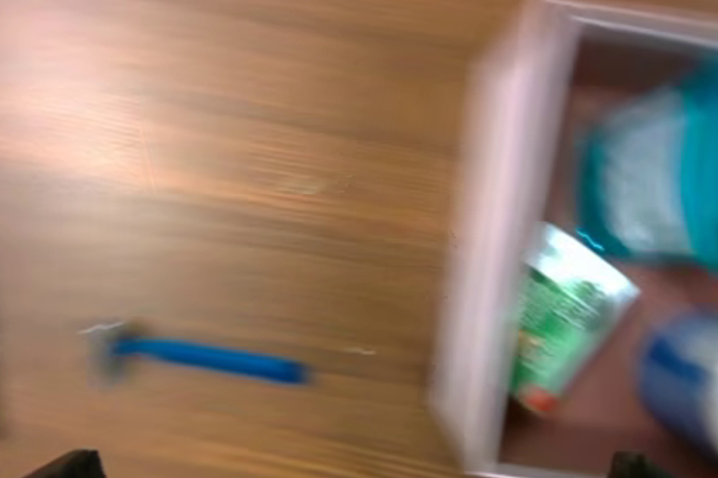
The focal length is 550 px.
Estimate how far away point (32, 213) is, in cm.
30.0
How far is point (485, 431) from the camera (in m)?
0.226
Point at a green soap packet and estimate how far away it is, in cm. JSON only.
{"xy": [580, 293], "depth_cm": 28.9}
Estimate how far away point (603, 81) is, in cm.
28.6
